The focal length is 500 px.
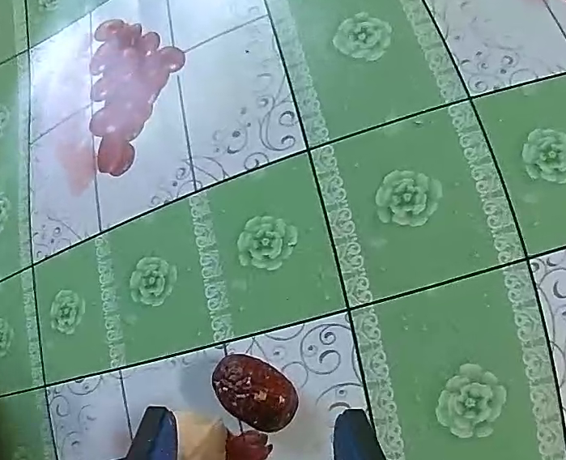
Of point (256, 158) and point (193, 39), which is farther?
point (193, 39)

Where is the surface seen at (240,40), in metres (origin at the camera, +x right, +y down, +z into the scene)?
(-0.017, -0.081, 0.202)

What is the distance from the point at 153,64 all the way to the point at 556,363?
20.3 cm

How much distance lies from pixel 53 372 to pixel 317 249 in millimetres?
131

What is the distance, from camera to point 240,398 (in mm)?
151

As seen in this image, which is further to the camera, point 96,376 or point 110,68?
point 110,68

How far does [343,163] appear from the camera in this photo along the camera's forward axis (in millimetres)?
173

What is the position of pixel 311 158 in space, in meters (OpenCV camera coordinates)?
(0.010, -0.026, 0.178)

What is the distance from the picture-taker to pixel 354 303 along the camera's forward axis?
161 mm

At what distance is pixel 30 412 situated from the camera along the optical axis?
201 mm

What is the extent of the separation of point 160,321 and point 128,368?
2.4cm

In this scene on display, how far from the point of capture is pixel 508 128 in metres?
0.156

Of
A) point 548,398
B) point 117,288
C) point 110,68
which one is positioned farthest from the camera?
point 110,68

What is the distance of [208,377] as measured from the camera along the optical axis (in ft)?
0.568

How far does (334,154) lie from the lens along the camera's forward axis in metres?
0.176

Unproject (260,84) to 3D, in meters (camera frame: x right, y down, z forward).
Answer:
(-0.008, -0.058, 0.193)

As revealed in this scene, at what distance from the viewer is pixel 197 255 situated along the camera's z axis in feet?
0.608

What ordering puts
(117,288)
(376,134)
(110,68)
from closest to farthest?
(376,134)
(117,288)
(110,68)

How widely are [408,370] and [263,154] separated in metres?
0.093

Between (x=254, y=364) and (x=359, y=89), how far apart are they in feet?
0.343

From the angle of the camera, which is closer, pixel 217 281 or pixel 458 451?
pixel 458 451

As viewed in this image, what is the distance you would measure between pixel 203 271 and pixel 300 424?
6.6 cm

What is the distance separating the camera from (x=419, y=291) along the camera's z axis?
15.5cm
